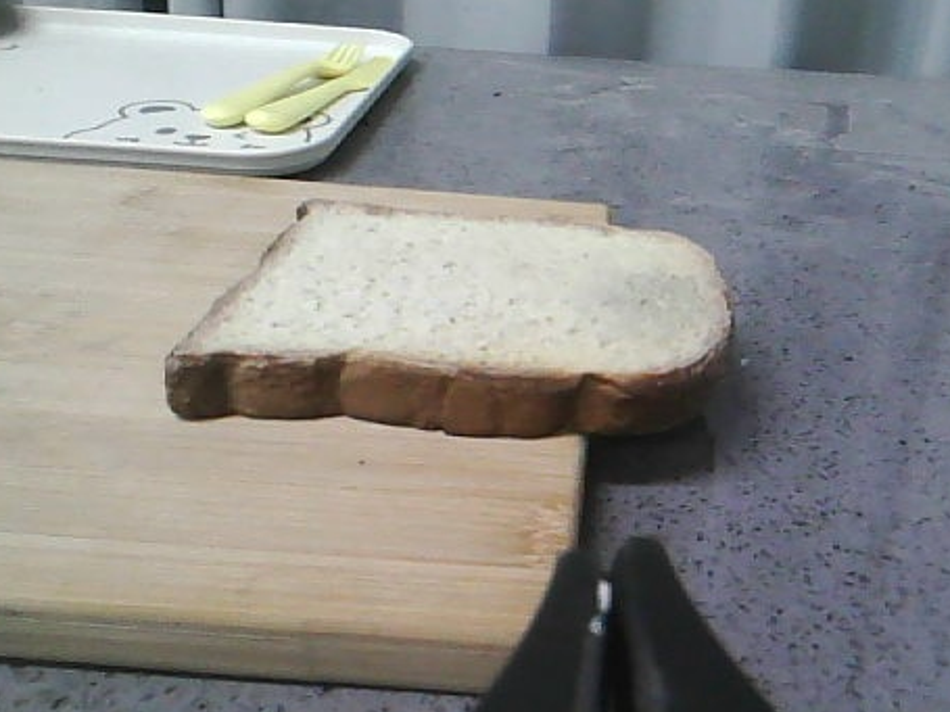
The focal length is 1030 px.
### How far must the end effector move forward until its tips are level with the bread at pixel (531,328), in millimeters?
About 158mm, forward only.

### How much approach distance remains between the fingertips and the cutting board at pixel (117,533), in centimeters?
Approximately 8.9cm.

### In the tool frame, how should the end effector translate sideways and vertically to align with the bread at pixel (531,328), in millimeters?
Aligning the claw with the bread at pixel (531,328) in the gripper frame takes 23mm to the left and 22mm down.

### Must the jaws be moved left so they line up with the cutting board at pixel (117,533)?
Yes.

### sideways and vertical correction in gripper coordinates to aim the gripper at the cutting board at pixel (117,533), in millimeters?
The alignment correction needed for the cutting board at pixel (117,533) in gripper coordinates is 104mm to the left and 42mm down.

